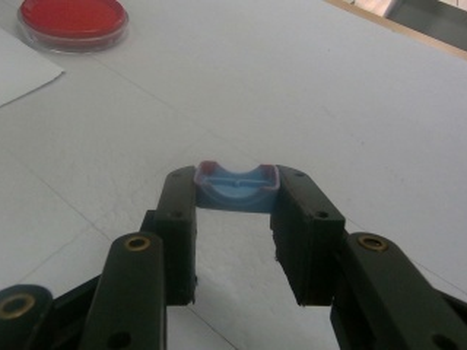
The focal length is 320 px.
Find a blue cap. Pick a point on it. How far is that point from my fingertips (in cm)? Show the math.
Where the fingertips would meet: at (231, 193), depth ≈ 11.2 cm
Blue cap: at (237, 188), depth ≈ 8.5 cm
Ahead = object depth − fingertip depth = 8.5 − 11.2 = -2.7 cm
Right of the fingertips ≈ -0.1 cm
Down from the fingertips ≈ -0.3 cm
Distance = √(ahead² + right² + down²) = √((-2.7)² + (-0.1)² + (-0.3)²) = 2.7 cm
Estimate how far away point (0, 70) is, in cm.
20.4
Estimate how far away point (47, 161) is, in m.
0.165
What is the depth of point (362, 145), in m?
0.217
